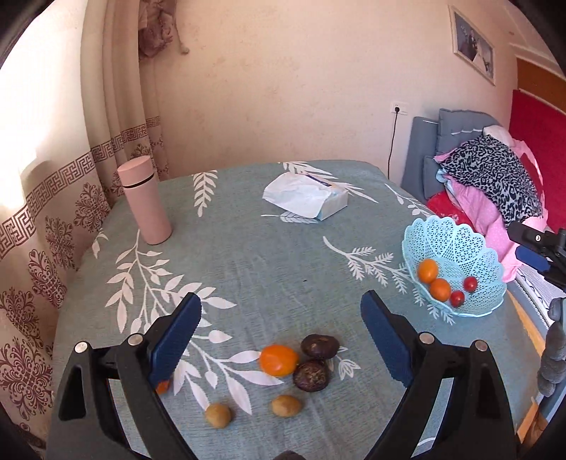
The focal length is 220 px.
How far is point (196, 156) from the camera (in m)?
1.095
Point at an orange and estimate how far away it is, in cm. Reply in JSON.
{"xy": [278, 360], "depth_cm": 19.6}
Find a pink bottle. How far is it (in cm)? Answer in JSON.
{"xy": [136, 173], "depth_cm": 28.4}
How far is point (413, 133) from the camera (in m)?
1.307
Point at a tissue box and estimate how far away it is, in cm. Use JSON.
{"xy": [307, 195], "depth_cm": 40.1}
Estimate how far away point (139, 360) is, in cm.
5.6
